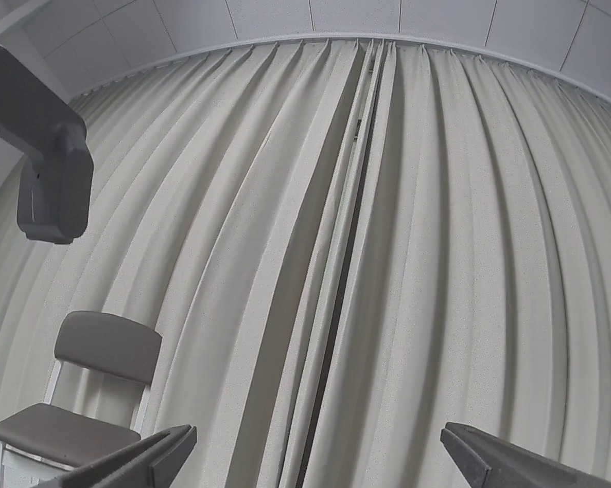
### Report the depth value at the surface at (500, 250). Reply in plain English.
Relative to the camera, the surface at (500, 250) sits at a depth of 0.678 m.

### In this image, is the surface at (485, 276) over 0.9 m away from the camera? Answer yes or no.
No.

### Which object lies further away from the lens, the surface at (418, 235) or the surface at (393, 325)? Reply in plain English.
Depth comparison of the surface at (418, 235) and the surface at (393, 325): the farther is the surface at (418, 235).

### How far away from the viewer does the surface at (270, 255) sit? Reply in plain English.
The camera depth at the surface at (270, 255) is 0.827 m.

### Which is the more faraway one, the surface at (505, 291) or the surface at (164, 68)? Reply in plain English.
Of the pair the surface at (505, 291) and the surface at (164, 68), the one farther out is the surface at (164, 68).

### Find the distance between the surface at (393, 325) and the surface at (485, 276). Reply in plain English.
Measured point to point, the surface at (393, 325) and the surface at (485, 276) are 0.308 m apart.

